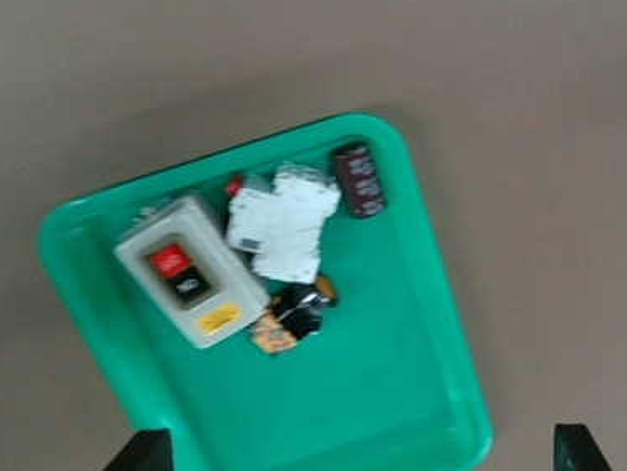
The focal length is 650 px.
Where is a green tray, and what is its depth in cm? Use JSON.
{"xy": [311, 433], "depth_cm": 55.7}
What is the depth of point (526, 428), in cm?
59.1
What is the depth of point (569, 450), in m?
0.134
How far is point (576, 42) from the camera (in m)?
0.473
